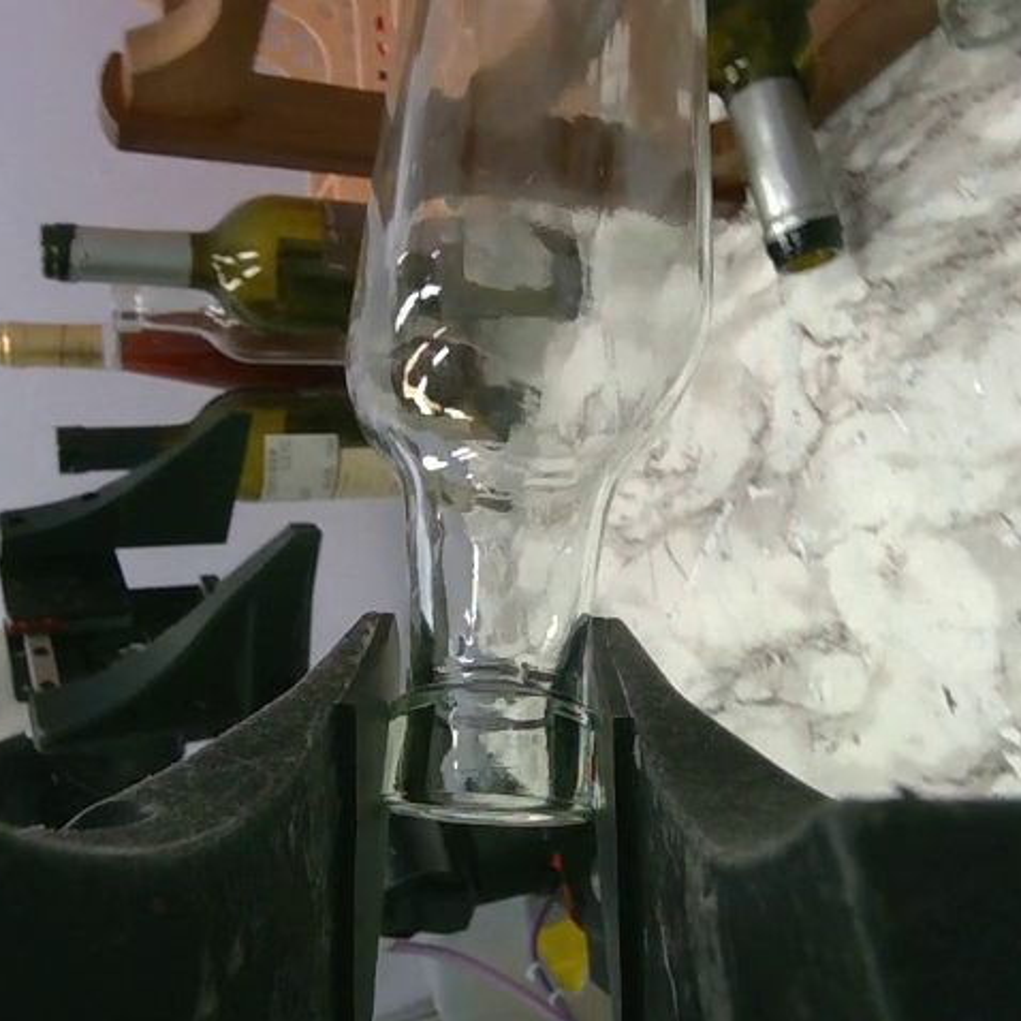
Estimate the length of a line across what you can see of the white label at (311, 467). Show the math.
Real size ≈ 4.6 cm
Endpoints: (263, 467), (338, 467)
Size in the image = 338 − 263 = 75 px
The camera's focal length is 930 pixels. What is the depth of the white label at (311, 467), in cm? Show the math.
Depth = focal length × real size / size in the image = 930 × 4.6 / 75 = 57.0 cm
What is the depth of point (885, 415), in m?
0.360
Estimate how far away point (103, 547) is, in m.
0.420
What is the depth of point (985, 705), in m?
0.327
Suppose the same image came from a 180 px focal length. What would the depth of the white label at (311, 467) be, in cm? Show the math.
Depth = focal length × real size / size in the image = 180 × 4.6 / 75 = 11.0 cm
